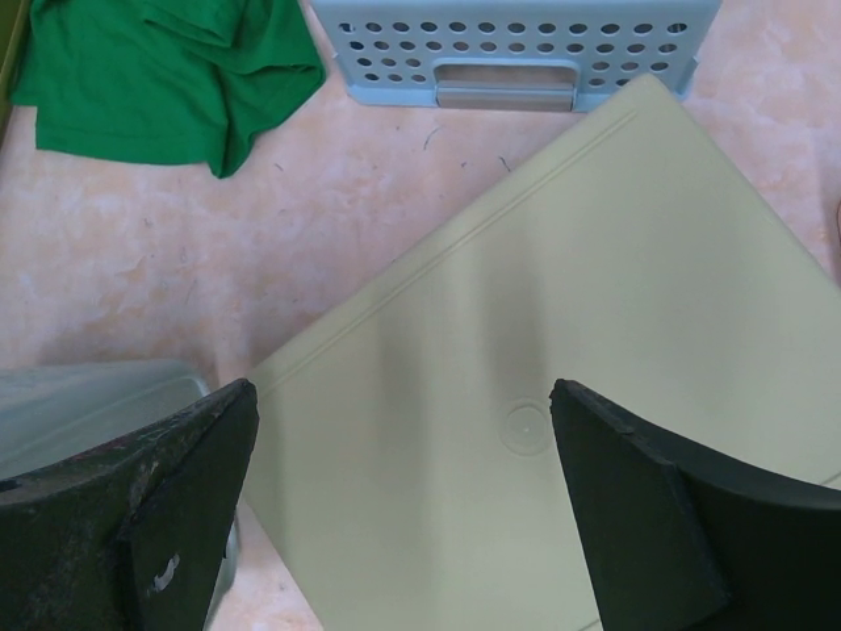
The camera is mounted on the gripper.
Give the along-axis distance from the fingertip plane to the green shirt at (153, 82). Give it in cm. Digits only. 26.8
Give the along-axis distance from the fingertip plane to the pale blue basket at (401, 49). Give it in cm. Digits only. 21.0
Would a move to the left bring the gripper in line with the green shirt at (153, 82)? Yes.
